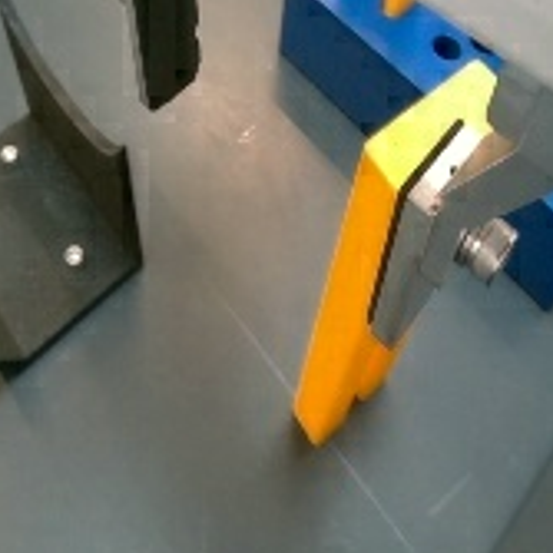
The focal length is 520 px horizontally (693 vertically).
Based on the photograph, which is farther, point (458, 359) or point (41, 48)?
point (41, 48)

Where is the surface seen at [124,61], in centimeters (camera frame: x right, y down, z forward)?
(-11.1, -11.8, 37.1)

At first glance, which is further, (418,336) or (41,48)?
(41,48)

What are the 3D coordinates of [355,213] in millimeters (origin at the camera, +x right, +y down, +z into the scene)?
(25, -15, 163)

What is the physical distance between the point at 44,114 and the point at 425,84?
0.23 metres

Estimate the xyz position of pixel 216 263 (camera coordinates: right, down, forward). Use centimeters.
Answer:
(-3.6, -0.6, 30.7)

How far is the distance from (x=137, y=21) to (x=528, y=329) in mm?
259

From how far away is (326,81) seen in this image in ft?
1.21

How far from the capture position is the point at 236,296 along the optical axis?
299 mm

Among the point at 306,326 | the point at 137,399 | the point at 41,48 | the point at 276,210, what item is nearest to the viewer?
the point at 137,399

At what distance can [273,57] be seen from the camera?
38.6 cm

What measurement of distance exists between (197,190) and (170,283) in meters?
0.05

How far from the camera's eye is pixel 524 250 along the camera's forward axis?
30.7 centimetres

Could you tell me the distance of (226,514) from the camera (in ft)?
0.81

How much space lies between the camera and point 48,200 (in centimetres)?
30.5

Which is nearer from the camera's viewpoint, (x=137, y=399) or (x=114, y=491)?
(x=114, y=491)

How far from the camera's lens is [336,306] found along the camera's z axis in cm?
19.5

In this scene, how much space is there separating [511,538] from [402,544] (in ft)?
0.17

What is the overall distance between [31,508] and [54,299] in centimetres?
8.4

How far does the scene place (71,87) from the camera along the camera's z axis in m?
0.35

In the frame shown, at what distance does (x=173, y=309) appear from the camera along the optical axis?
0.956 ft

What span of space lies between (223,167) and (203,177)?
0.047ft

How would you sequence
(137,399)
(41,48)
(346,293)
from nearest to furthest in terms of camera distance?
(346,293) < (137,399) < (41,48)
